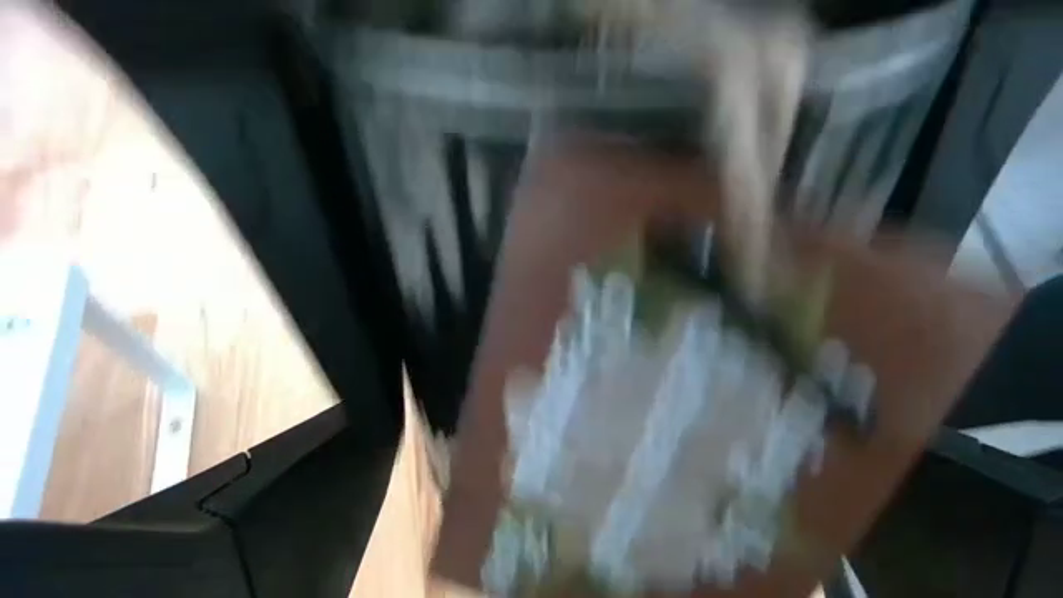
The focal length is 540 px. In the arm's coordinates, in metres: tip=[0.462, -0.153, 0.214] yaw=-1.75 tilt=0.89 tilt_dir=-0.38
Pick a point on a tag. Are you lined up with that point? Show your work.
Tag: pixel (665, 382)
Spot straight below the gripper: (585, 398)
Offset right in the image ~ -0.007 m, ignoring height (the point only appears right of the landing spot because of the viewpoint)
Offset up in the image ~ -0.016 m, ignoring height (the point only appears above the landing spot because of the viewpoint)
Image right, in the arm's axes = (cos(yaw), sin(yaw)) = (cos(-1.75), sin(-1.75)) = (-0.178, -0.984)
Image up, in the arm's axes = (-sin(yaw), cos(yaw)) = (0.984, -0.178)
Move = offset right * image right + offset up * image up = -0.007 * (-0.178, -0.984) + (-0.016) * (0.984, -0.178) = (-0.014, 0.010) m
New position = tip + move = (0.462, -0.153) + (-0.014, 0.010) = (0.448, -0.143) m
Length of the move = sqrt((-0.014)**2 + 0.010**2) = 0.017 m
Lined up (within 0.02 m)? 0.017 < 0.02, so yes
